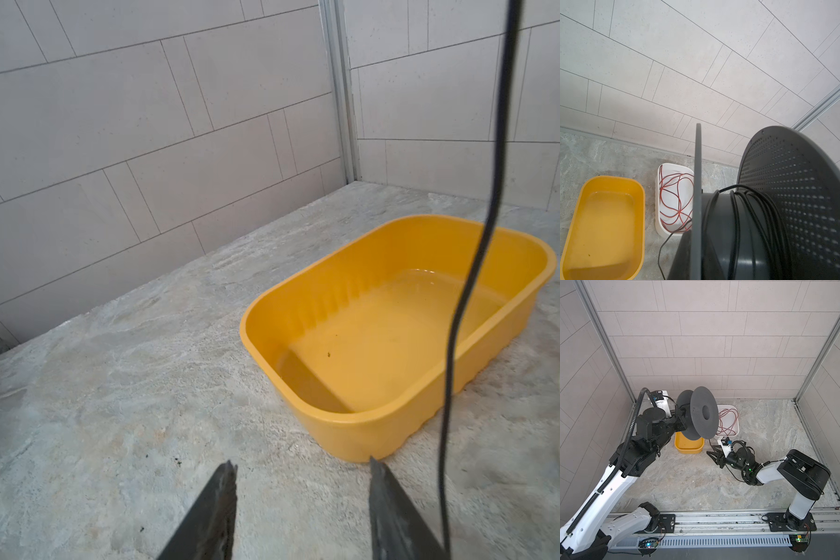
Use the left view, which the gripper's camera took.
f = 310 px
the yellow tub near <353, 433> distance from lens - 171 mm
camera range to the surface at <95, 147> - 523 mm
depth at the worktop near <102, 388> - 352 mm
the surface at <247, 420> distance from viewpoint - 264 mm
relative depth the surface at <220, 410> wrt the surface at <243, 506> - 73 mm
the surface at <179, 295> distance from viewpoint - 481 mm
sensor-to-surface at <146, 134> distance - 549 mm
